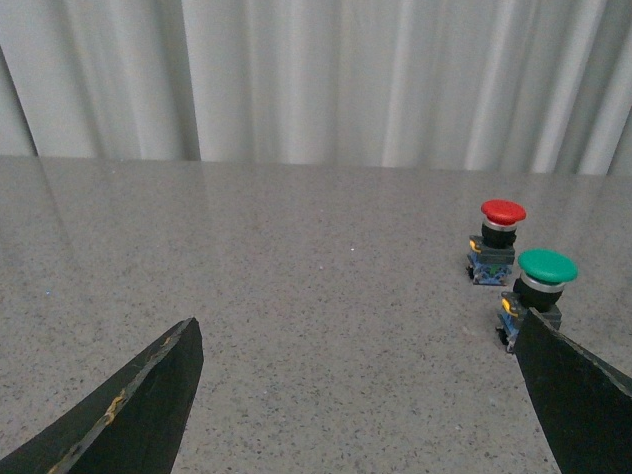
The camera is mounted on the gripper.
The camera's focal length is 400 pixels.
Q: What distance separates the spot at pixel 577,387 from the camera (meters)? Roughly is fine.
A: Around 0.08 meters
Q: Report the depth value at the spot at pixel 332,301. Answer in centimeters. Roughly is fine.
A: Around 36 centimeters
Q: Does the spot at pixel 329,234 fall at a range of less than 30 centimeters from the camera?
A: No
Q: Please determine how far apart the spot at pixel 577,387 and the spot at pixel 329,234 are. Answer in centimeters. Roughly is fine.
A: Around 40 centimeters
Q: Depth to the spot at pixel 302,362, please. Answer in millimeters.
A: Around 293 millimeters
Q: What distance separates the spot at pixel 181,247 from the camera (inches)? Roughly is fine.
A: Around 17 inches
